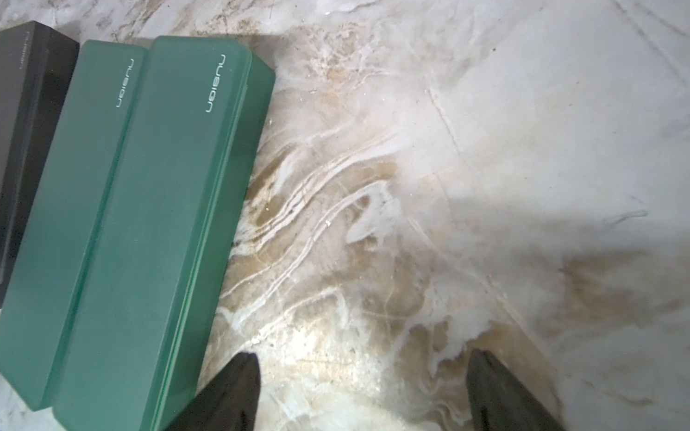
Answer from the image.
Depth estimate for the spot at pixel x=642, y=373, please. (Unit: inches)

Around 3.8 inches.

Depth estimate for the spot at pixel x=111, y=169, please. (Unit: inches)

Around 7.0 inches.

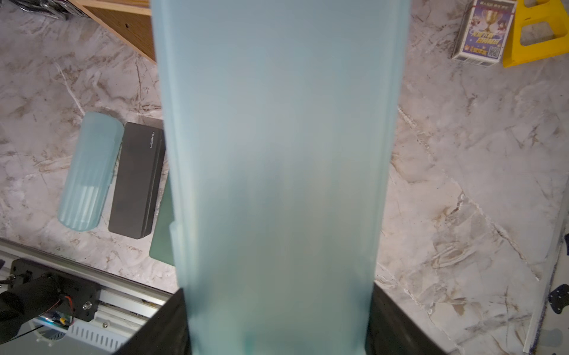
Depth estimate for the spot at pixel x=466, y=171, please. (Unit: inches)

Around 13.1 inches.

Depth estimate for the spot at pixel x=136, y=45, please. (Unit: inches)

Around 11.9 inches.

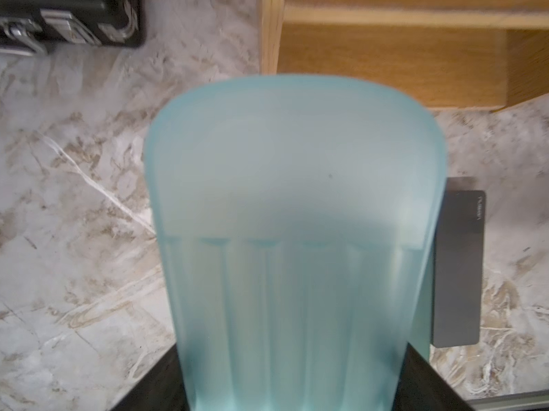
Depth estimate for the spot at pixel x=128, y=311, please. (Unit: inches)

Around 11.5 inches.

Depth estimate for the spot at pixel x=500, y=158, please. (Unit: inches)

Around 12.0 inches.

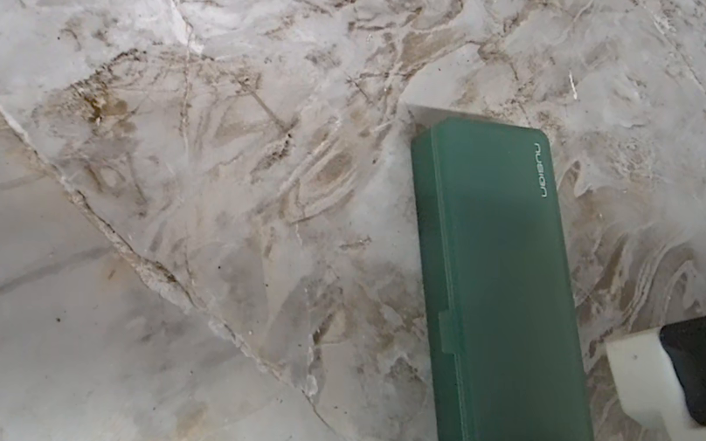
Depth estimate for the spot at pixel x=200, y=194, please. (Unit: inches)

Around 10.0 inches.

Depth estimate for the spot at pixel x=101, y=130, please. (Unit: inches)

Around 9.2 inches.

